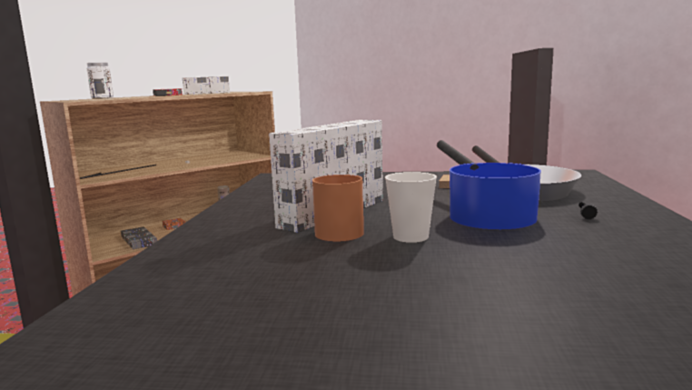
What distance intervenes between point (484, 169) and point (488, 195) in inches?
6.44

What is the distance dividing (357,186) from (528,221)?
1.076 feet

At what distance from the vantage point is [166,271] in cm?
80.1

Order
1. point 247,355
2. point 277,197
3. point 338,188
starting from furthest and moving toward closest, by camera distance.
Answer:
point 277,197 → point 338,188 → point 247,355

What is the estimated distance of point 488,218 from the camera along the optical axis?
95.8cm

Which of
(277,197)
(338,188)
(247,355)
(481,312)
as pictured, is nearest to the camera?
(247,355)

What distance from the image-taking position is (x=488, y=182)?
37.10 inches

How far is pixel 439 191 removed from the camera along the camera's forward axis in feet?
4.207

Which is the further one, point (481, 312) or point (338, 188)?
point (338, 188)

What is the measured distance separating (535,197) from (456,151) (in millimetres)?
246

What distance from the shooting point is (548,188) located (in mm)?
1130

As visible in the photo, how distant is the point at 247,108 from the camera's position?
93.88 inches

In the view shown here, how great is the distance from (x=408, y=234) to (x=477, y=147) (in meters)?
0.674

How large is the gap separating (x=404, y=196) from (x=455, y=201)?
0.557ft

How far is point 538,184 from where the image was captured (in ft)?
3.184

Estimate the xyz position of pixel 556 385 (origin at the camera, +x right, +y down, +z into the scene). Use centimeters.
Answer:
(19.2, 17.3, 47.7)

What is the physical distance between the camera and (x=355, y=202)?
0.917 metres

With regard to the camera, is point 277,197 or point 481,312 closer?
point 481,312

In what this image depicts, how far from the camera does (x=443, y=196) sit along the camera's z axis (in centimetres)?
122.4

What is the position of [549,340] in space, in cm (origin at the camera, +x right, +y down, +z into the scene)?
(21.7, 15.5, 55.7)

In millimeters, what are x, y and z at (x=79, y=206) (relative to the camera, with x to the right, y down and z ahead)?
(-906, 40, 1788)

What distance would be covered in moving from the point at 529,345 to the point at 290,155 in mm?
548
